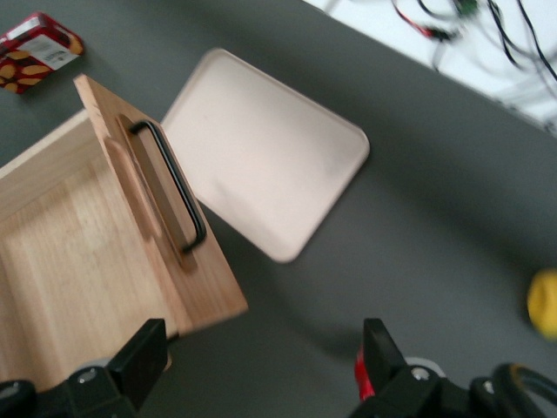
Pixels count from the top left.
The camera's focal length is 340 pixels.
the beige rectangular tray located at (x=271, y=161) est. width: 270 mm.
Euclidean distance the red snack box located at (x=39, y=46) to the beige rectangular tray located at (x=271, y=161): 569 mm.
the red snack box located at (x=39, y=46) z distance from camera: 710 mm.
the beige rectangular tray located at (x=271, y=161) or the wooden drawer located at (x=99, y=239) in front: The wooden drawer.
